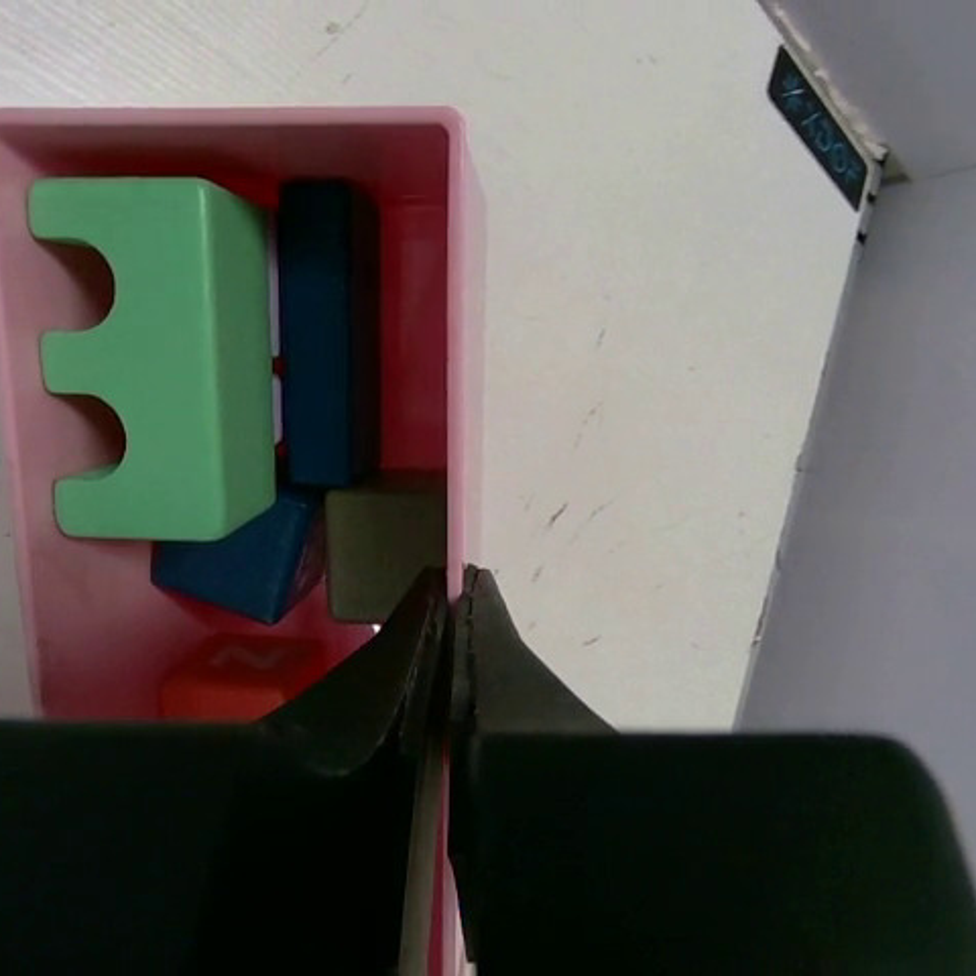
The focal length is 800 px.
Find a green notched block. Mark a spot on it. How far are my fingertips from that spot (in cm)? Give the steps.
Where the fingertips would meet: pixel (456, 589), depth ~ 14.9 cm
Green notched block: pixel (175, 356), depth ~ 12.7 cm
Forward = object depth - fingertip depth = 12.7 - 14.9 = -2.2 cm
Right of the fingertips ~ -4.4 cm
Down from the fingertips ~ -3.9 cm
Total distance = sqrt(forward**2 + right**2 + down**2) = sqrt((-2.2)**2 + (-4.4)**2 + (-3.9)**2) = 6.3 cm
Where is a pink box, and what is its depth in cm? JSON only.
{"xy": [104, 631], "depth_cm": 14.9}
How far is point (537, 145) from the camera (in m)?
0.317
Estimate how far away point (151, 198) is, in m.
0.122
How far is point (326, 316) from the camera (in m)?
0.153
